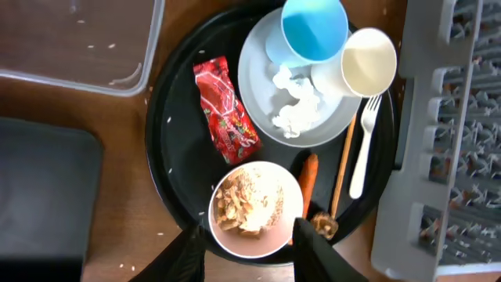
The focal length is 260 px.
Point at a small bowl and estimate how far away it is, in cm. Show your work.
Pixel: (247, 247)
Endpoints: (233, 255), (275, 164)
Span in the image = √((275 − 233)² + (255 − 164)²) = 100 px
Physical span ≈ 11.9 cm
Distance from the camera = focal length × physical span ÷ span in the image = 260 × 11.9 ÷ 100 = 30.9 cm
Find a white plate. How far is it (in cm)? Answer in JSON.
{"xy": [264, 99], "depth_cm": 34.3}
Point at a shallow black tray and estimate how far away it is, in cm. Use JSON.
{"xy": [189, 167], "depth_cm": 32.6}
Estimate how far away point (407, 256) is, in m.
0.36
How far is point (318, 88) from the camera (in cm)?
35.2
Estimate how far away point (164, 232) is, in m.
0.33
